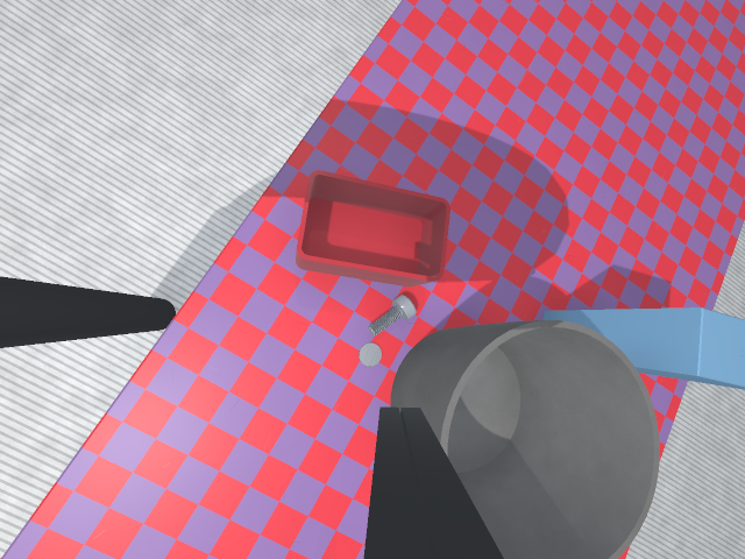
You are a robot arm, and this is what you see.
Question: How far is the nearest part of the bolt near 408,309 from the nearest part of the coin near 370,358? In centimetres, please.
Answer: Around 0.9 cm

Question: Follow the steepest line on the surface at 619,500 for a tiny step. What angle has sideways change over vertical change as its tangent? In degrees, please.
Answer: Around 2°

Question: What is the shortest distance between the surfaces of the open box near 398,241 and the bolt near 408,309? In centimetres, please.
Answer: Around 1.0 cm

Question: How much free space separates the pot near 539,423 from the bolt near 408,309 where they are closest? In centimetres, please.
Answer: Around 2.6 cm

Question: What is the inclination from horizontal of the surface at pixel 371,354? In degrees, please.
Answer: Around 0°

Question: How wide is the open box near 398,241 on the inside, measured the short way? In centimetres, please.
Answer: Around 6.6 cm

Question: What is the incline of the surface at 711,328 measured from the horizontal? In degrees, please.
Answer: Around 0°

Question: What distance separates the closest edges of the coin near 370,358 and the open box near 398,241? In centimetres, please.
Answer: Around 5.9 cm

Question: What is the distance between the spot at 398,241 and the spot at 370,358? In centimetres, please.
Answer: Around 11.7 cm

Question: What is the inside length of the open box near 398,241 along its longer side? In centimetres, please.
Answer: Around 11.5 cm

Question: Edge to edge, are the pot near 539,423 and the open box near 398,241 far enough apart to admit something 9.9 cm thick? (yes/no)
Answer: No

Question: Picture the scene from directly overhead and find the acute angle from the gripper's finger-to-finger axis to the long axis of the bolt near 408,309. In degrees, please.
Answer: Around 36°

